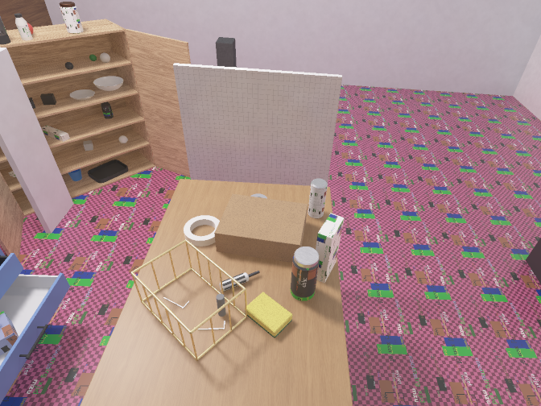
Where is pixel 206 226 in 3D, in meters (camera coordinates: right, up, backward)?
(-0.200, -0.076, -1.172)

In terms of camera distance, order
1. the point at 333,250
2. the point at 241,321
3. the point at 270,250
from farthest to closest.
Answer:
the point at 270,250 → the point at 333,250 → the point at 241,321

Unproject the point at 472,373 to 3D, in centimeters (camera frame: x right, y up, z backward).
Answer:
(94.3, -79.5, -160.1)

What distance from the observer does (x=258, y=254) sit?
1063 mm

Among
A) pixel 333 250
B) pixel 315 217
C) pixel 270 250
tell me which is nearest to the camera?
pixel 333 250

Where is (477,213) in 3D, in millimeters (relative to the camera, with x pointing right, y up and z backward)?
(1496, -80, -2478)

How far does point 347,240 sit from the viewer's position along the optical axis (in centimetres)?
226.6

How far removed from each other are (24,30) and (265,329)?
80.06 inches

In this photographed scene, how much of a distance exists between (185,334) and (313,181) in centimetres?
57.1

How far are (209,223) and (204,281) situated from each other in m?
0.227

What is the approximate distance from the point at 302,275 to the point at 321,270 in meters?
0.108

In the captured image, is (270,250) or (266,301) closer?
(266,301)

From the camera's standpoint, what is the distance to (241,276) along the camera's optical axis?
3.230ft

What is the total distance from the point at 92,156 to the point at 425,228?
7.571ft

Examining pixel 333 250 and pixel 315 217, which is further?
pixel 315 217

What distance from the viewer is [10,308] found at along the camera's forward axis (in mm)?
1604

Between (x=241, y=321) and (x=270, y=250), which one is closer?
(x=241, y=321)

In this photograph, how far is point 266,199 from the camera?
115.9 centimetres

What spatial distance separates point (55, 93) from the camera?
2428 millimetres

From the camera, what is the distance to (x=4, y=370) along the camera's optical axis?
52.20 inches

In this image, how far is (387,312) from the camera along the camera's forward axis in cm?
185.5

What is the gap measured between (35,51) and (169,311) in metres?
2.160

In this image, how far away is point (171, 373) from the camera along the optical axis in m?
0.813
